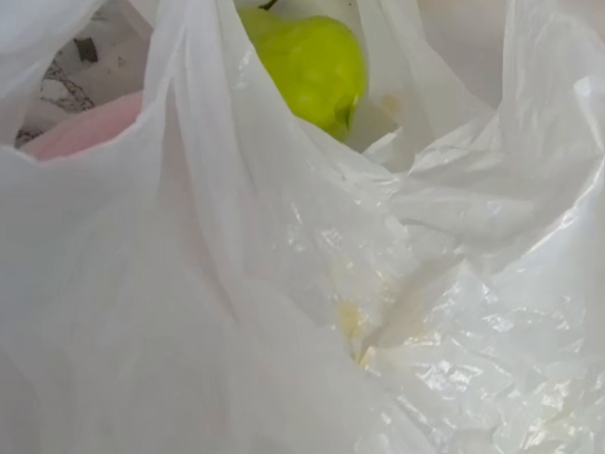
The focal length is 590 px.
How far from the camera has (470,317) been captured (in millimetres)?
185

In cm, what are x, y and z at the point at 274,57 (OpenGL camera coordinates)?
(-1.1, 7.4, -28.3)

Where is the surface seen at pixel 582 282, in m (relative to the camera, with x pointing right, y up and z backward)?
(0.092, -0.018, -0.181)

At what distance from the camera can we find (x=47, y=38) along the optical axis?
19.1 cm

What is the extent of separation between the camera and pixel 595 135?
0.568 ft

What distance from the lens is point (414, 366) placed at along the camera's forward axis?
185 millimetres

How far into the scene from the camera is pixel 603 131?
172mm

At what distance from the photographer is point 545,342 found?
0.18m

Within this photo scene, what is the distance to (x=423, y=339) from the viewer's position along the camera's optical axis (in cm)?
18.5

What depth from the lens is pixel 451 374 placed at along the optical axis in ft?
0.61

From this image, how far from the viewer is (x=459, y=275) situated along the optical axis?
18.4 cm
